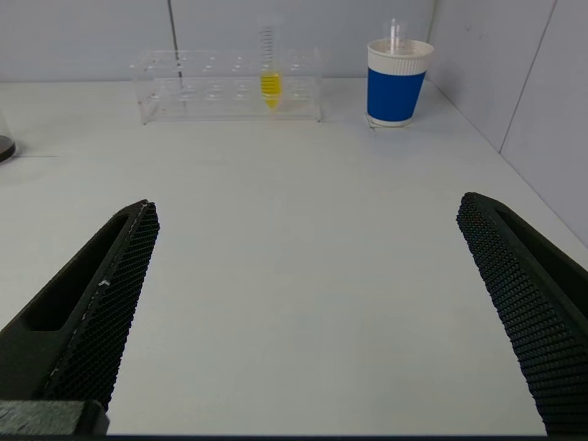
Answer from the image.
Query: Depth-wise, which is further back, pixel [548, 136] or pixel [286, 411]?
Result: pixel [548, 136]
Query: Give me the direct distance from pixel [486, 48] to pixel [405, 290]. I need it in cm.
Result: approximately 35.1 cm
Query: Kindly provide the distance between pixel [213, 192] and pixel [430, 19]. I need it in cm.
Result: approximately 47.5 cm
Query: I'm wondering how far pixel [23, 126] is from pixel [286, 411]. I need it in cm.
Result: approximately 51.1 cm
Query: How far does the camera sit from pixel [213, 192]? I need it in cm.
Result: approximately 38.8 cm
